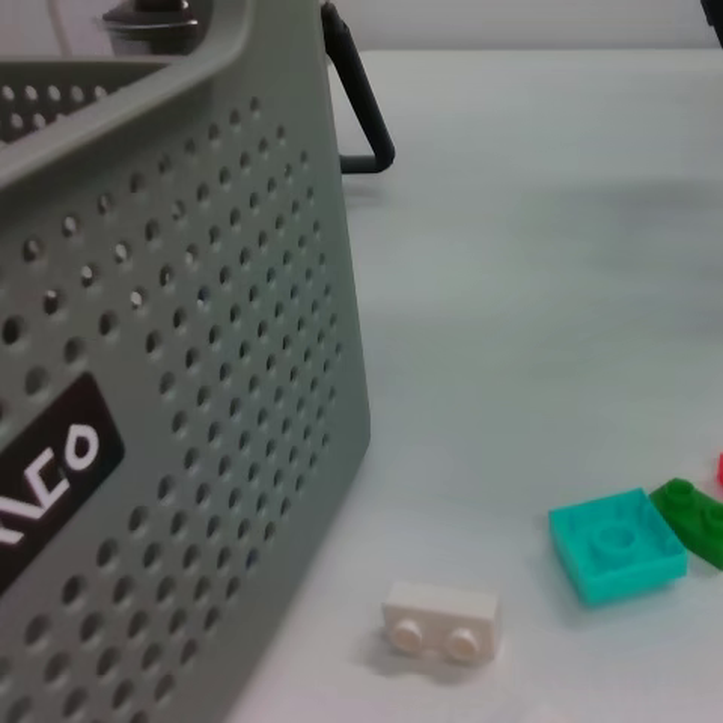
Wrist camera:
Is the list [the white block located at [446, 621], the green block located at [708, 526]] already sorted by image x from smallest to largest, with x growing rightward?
Yes.
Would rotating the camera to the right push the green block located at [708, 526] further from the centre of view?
No.
